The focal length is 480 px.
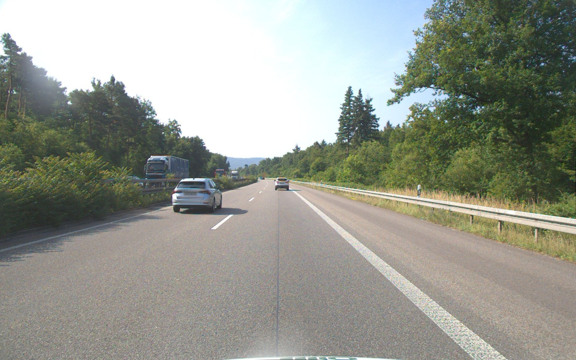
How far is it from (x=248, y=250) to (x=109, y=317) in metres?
5.09

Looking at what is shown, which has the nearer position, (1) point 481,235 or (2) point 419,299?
(2) point 419,299

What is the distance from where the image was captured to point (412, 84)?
34.1m

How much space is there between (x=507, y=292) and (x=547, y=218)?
207 inches

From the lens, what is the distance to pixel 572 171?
25.1 m

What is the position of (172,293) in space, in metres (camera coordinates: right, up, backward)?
(-1.60, -1.49, -6.49)

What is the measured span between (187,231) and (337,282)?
7.50 metres

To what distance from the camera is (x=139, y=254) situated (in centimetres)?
971

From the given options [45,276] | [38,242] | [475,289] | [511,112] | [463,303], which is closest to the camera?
[463,303]

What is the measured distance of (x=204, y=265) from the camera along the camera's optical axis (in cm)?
863

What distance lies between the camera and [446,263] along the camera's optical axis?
30.0 ft

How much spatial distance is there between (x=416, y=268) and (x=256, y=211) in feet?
47.4

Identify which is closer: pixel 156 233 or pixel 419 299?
pixel 419 299

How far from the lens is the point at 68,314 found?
5.50 meters

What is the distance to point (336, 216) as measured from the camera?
66.5 feet

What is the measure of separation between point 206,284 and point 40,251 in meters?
4.82

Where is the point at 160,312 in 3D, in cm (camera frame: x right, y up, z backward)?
(-149, -146, -548)

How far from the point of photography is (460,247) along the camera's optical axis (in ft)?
37.3

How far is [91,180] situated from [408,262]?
13737 millimetres

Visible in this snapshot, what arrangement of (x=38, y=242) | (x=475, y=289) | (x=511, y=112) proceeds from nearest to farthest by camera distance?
1. (x=475, y=289)
2. (x=38, y=242)
3. (x=511, y=112)

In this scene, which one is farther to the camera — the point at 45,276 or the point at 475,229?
the point at 475,229

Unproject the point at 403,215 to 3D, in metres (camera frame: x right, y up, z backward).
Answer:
(4.85, -1.62, -21.33)

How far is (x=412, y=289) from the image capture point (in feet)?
22.7
